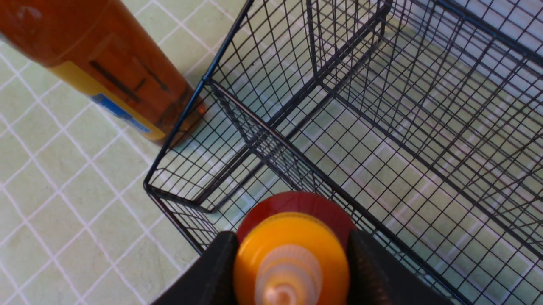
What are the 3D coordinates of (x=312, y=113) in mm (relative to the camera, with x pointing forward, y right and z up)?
(370, 31, 45)

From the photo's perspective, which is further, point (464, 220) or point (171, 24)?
point (171, 24)

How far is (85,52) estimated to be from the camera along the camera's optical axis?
224mm

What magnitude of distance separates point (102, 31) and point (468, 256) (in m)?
0.302

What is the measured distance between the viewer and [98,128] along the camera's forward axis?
0.408 m

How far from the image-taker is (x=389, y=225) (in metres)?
0.326

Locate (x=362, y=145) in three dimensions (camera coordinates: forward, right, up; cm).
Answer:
(35.1, 7.5, 1.3)

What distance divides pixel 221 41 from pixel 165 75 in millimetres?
147

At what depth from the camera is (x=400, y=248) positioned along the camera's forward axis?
30.3cm

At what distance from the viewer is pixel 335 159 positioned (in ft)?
1.156

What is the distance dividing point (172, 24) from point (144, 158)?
0.162 meters

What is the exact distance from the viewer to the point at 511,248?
0.302 metres

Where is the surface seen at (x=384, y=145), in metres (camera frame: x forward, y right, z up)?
(0.347, 0.095, 0.013)

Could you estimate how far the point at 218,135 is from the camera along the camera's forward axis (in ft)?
1.236

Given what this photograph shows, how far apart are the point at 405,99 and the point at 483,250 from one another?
5.66 inches

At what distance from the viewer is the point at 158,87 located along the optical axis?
28.9 centimetres

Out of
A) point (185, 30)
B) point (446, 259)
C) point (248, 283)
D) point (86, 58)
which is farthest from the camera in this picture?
point (185, 30)

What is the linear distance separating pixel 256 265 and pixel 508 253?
0.942 feet

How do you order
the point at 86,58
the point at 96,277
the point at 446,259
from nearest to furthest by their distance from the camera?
1. the point at 86,58
2. the point at 446,259
3. the point at 96,277

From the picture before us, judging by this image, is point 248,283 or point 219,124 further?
point 219,124

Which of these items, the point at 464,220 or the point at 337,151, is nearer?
the point at 464,220

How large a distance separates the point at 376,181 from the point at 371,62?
11.9cm

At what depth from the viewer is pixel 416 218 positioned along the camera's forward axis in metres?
0.323
